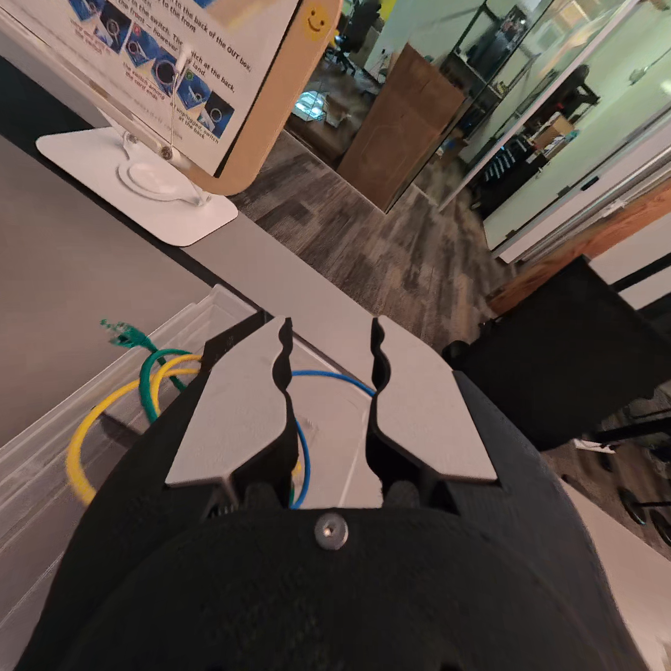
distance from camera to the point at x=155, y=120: 29 centimeters
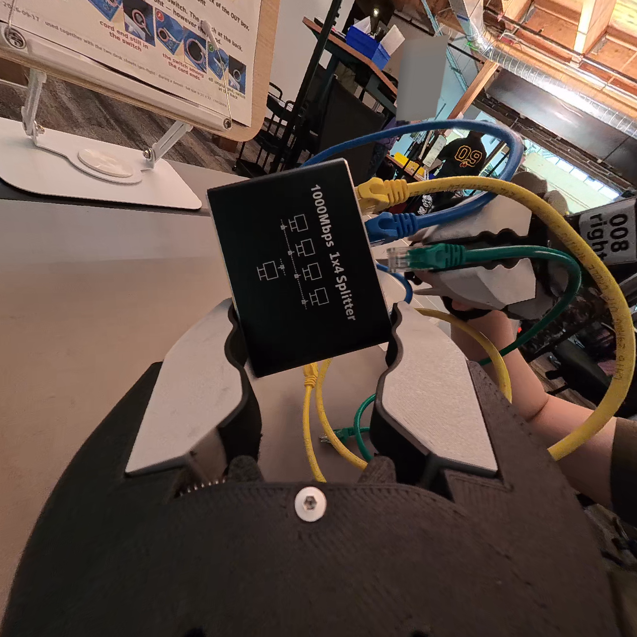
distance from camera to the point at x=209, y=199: 11 centimeters
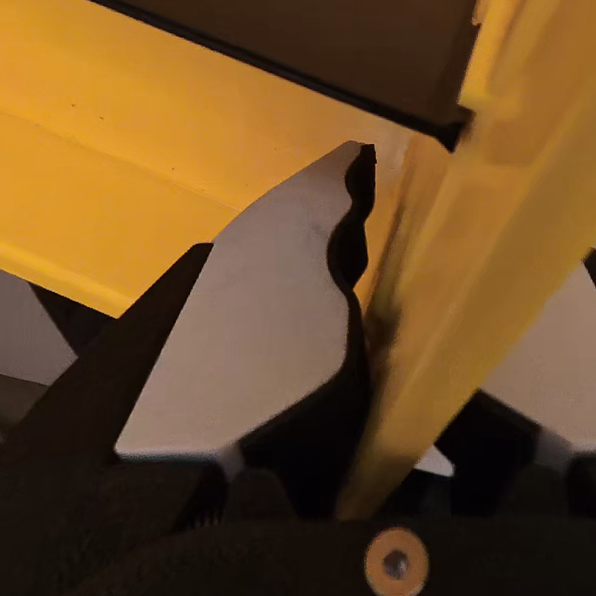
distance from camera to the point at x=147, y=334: 9 centimeters
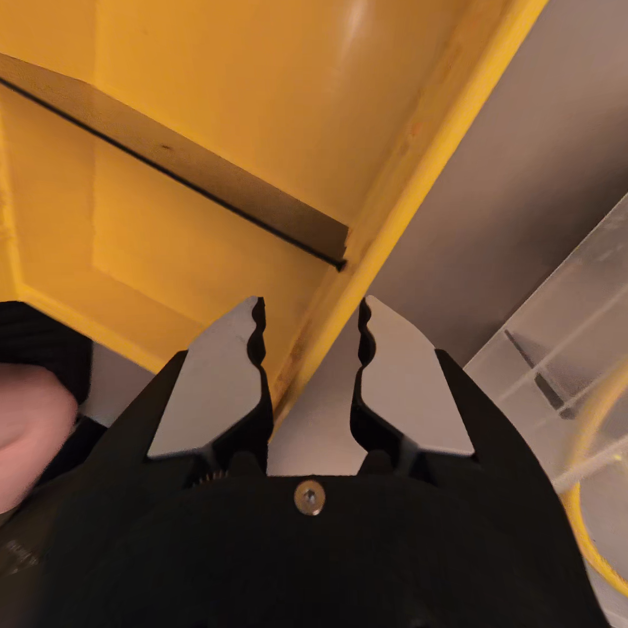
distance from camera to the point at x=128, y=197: 19 centimeters
